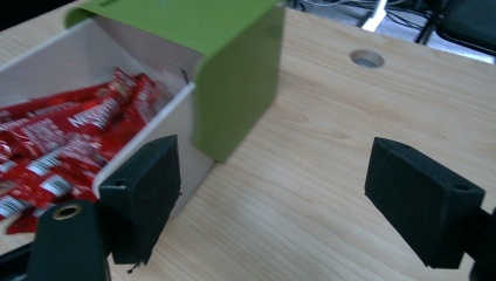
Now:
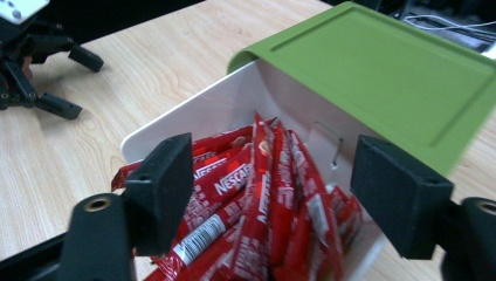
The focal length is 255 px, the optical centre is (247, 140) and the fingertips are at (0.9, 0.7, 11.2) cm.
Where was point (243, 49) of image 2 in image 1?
[76, 7]
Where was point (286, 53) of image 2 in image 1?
[116, 6]
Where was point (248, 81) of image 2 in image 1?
[96, 40]
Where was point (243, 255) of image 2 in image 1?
[75, 145]
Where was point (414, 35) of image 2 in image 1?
out of view
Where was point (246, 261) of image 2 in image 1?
[75, 147]
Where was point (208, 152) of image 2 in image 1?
[69, 102]
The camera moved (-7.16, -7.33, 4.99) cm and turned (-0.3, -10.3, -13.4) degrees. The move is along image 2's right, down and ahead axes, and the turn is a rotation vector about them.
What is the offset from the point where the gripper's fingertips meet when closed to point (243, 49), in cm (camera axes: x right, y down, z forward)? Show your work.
Match in image 1: (76, 7)
Lens distortion: small
Without the rotation = (76, 7) rotated by (0.3, 10.3, 13.4) degrees = (166, -11)
Shift in x = 166 - 243 = -77 px
Pixels from centre = 166 - 247 = -81 px
Depth = (focal length * move right - pixels from centre * move ahead) / shift = (255 * (-7.16) - (-81) * 4.99) / (-77) = (-1825.8 - (-404.19)) / (-77) = -1421.61 / (-77) = 18.5 cm
Right of the camera = (x - centre x) * depth / focal length = (243 - 247) * 18.5 / 255 = -0.3 cm
Down from the camera = (y - centre y) * depth / focal length = (49 - 140) * 18.5 / 255 = -6.6 cm
Offset = (right, down, depth) - fingertips = (-0.3, -6.6, 18.5) - (0.9, 0.7, 11.2) = (-1.2, -7.3, 7.3) cm
Would the fingertips close on that exact spot? no
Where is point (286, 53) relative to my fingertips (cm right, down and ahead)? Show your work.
Match in image 1: (116, 6)
Lens distortion: small
Without the rotation = (116, 6) rotated by (0.3, 10.3, 13.4) degrees = (201, -8)
Shift in x = 201 - 286 = -85 px
Pixels from centre = 201 - 247 = -46 px
Depth = (focal length * move right - pixels from centre * move ahead) / shift = (255 * (-7.16) - (-46) * 4.99) / (-85) = (-1825.8 - (-229.54)) / (-85) = -1596.26 / (-85) = 18.8 cm
Right of the camera = (x - centre x) * depth / focal length = (286 - 247) * 18.8 / 255 = 2.9 cm
Down from the camera = (y - centre y) * depth / focal length = (53 - 140) * 18.8 / 255 = -6.4 cm
Offset = (right, down, depth) - fingertips = (2.9, -6.4, 18.8) - (0.9, 0.7, 11.2) = (2.0, -7.1, 7.6) cm
Would the fingertips close on that exact spot? no
